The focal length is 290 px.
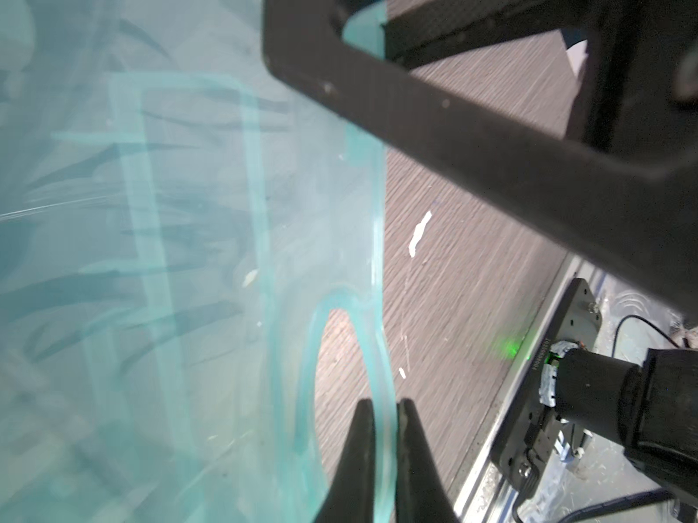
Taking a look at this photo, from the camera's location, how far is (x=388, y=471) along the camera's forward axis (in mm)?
69

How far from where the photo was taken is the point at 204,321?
0.467 ft

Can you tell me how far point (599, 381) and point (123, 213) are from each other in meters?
0.324

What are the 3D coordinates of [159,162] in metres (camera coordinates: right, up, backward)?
(-0.079, 0.039, -0.130)

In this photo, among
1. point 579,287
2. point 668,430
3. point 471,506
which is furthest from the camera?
point 579,287

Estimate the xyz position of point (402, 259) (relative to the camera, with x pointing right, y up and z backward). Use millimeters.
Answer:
(38, 2, -197)

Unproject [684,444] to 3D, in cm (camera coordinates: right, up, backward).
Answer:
(20.3, -10.4, -16.1)

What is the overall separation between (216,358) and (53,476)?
0.066m

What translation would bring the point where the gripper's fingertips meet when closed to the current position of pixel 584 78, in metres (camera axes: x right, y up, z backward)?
(0.036, 0.081, 0.045)

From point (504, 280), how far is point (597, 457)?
0.260m

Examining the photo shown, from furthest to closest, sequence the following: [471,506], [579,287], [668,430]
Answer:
[579,287], [471,506], [668,430]

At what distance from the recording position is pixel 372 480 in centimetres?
6.5

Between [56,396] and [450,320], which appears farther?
[450,320]

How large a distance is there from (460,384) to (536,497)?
151mm

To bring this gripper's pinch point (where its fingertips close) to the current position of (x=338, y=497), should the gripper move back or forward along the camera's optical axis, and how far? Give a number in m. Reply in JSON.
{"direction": "back", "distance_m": 0.033}

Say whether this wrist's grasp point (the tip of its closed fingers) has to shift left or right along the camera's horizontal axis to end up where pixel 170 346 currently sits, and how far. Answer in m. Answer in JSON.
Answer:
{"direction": "left", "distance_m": 0.087}

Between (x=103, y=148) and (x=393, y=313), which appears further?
(x=393, y=313)

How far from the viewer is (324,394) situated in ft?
0.565

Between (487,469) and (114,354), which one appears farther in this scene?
(487,469)

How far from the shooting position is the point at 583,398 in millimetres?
226

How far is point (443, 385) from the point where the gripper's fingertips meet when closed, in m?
0.142

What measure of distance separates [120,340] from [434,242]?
180 mm

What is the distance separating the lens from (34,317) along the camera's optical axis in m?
0.119

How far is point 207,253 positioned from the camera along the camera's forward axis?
0.140 m

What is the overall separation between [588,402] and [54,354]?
0.330m

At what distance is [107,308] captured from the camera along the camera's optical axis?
12.6 cm

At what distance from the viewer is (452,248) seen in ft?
0.715
